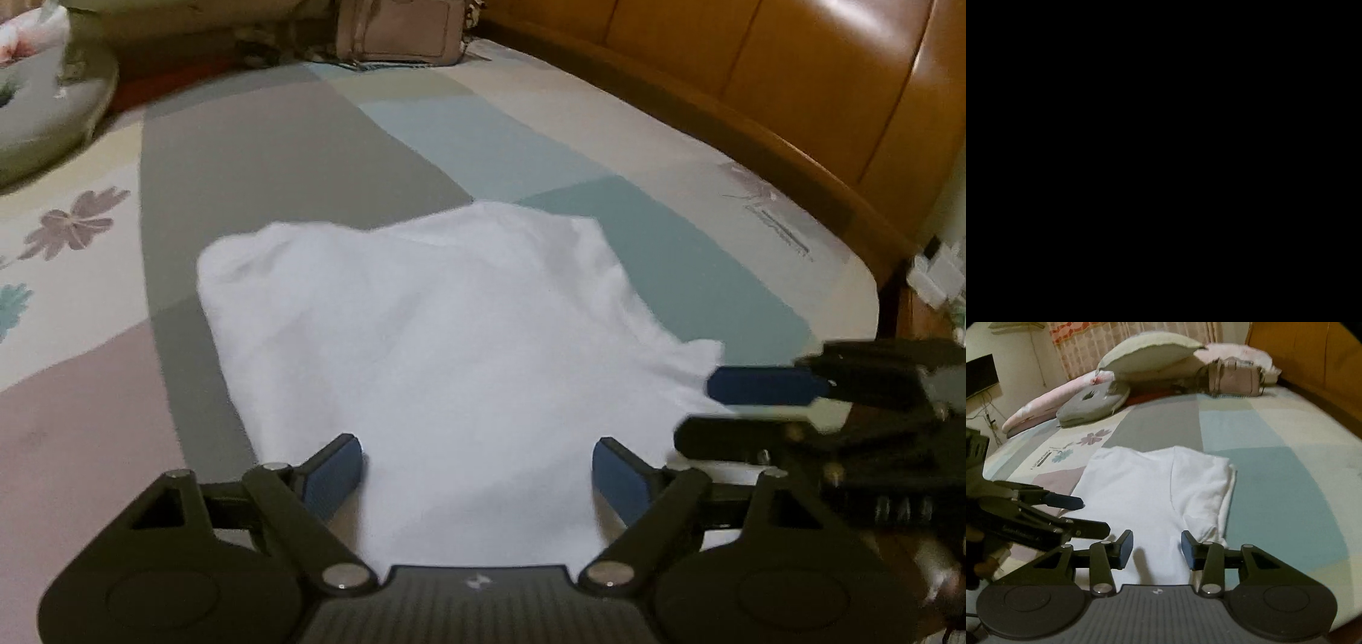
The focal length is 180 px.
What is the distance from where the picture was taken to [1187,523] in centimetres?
18.7

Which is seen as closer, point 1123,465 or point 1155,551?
point 1155,551

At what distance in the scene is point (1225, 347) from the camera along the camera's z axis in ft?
2.135

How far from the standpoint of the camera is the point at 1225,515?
7.81 inches

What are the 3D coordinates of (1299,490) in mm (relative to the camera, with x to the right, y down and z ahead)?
(196, -3, 199)

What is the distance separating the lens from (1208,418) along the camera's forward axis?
1.428 ft

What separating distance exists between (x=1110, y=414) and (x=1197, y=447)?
0.456 metres

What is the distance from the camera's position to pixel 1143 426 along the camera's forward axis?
1.554 feet

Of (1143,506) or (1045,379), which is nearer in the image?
(1143,506)

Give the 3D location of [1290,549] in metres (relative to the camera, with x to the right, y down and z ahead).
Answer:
(0.137, 0.060, 0.147)

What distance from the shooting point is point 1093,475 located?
287 millimetres

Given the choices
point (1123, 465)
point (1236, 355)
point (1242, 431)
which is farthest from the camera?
point (1236, 355)

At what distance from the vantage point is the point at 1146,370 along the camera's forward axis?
0.678 meters

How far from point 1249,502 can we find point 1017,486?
0.291 metres

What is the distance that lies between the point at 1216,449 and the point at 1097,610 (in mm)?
316

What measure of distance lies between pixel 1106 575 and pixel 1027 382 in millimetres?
2735

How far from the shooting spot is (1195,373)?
0.677 meters

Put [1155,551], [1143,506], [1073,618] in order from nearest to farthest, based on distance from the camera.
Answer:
[1073,618]
[1155,551]
[1143,506]

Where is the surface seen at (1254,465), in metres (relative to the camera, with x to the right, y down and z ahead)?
(0.150, -0.042, 0.259)

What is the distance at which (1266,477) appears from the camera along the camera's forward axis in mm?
234

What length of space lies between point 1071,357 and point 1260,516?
290.6cm

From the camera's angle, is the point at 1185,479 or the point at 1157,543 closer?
the point at 1157,543

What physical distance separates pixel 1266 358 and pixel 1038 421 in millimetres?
1385
